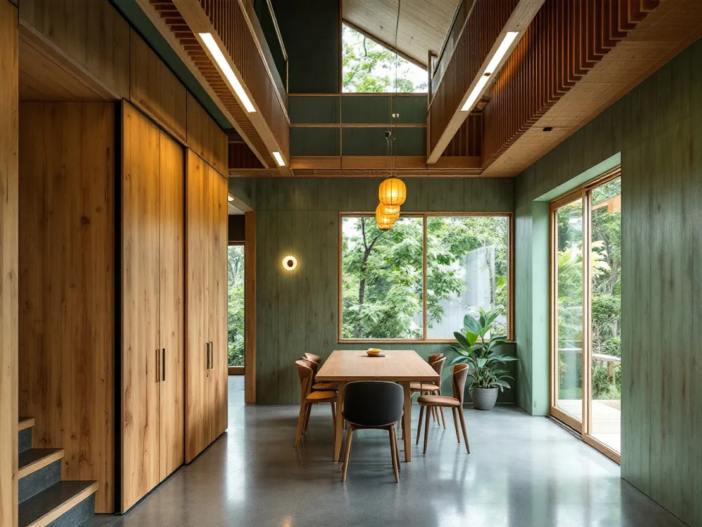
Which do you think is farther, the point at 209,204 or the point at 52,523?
the point at 209,204

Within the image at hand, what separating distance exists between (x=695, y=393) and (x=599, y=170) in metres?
2.47

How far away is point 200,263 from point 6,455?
10.1 ft

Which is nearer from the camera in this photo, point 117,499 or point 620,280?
point 117,499

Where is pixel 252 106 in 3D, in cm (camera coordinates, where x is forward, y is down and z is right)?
(472, -132, -83)

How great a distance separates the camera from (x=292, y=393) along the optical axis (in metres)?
8.07

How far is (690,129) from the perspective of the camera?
3.75 m

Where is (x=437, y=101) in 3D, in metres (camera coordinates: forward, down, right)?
(6.55, -1.87, 0.99)

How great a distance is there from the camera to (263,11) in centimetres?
801

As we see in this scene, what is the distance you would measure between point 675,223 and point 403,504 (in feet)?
9.00

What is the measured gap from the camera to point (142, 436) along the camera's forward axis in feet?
13.2

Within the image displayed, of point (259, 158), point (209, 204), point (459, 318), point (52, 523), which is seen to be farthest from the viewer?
point (459, 318)

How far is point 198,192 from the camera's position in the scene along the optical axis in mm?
5363

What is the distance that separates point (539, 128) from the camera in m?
5.48

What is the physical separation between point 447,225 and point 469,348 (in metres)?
1.77

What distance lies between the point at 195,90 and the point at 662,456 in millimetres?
4894

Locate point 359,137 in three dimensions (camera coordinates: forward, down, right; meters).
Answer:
(7.62, -1.69, 0.12)

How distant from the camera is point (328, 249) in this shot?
8.18 m

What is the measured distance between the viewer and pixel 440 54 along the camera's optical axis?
20.2ft

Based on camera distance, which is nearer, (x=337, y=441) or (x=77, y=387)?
(x=77, y=387)

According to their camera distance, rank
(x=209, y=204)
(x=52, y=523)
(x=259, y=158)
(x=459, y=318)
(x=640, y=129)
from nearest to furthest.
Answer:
(x=52, y=523) < (x=640, y=129) < (x=209, y=204) < (x=259, y=158) < (x=459, y=318)

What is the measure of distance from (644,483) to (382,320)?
14.1ft

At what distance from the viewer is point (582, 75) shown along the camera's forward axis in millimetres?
3945
